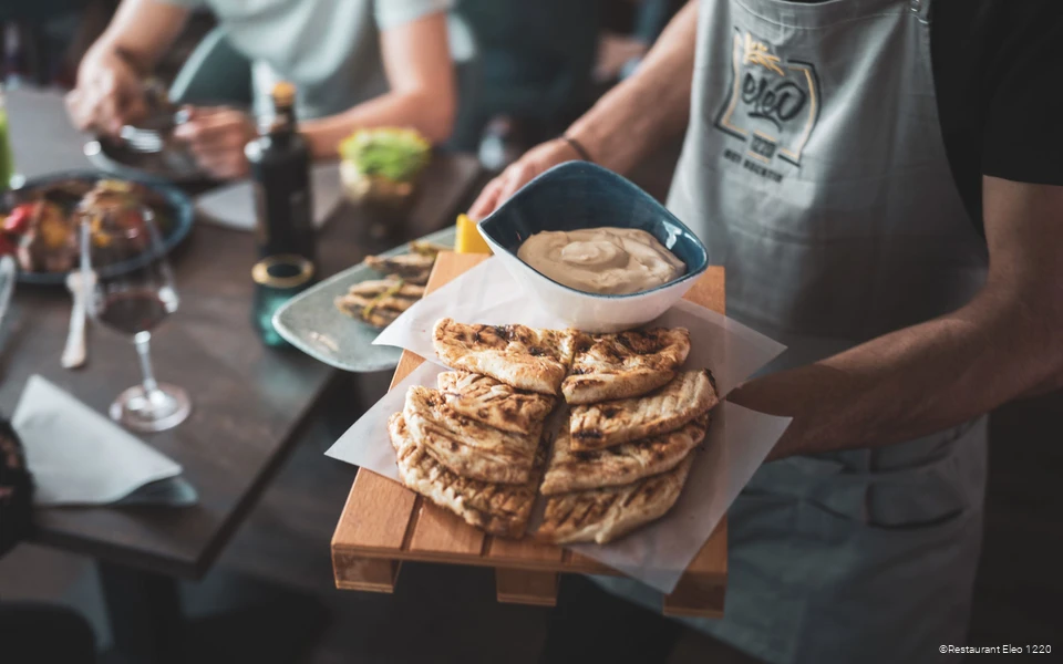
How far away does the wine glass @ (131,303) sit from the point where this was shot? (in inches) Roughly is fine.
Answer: 52
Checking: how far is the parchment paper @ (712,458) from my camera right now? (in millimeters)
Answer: 886
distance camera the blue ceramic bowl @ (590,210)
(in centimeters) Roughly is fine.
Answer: 100
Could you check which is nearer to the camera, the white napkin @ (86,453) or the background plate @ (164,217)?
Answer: white napkin
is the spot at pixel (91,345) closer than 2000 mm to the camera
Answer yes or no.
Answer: Yes.
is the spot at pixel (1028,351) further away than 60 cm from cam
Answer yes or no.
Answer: Yes.
